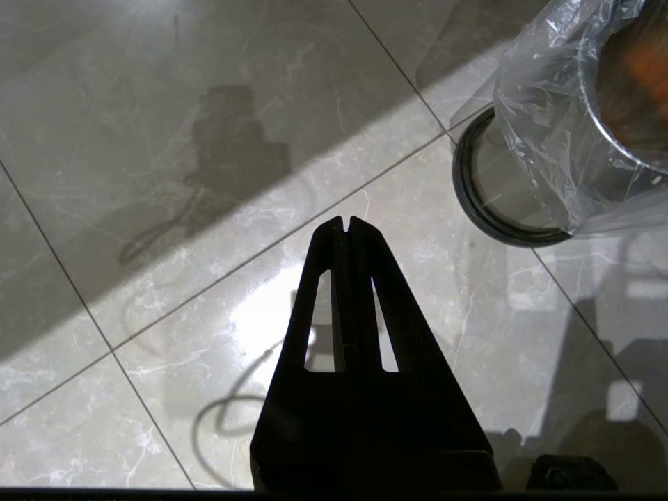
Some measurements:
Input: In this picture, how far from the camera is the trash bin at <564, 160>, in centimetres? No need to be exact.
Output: About 44 cm.
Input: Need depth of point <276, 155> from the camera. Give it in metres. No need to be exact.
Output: Somewhere near 0.71 m.
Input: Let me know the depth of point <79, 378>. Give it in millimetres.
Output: Looks like 640 mm.
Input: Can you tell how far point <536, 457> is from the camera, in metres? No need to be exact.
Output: The depth is 0.66 m.
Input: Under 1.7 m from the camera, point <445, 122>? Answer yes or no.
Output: Yes.
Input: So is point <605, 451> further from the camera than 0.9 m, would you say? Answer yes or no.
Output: No.
